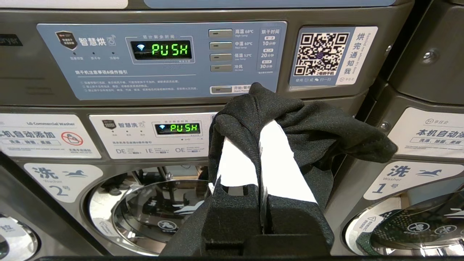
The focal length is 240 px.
| approx. length of the dryer control panel | 274 mm. |
| the dryer control panel distance from lens | 287 mm. |
| camera-to-washer door distance | 595 mm. |
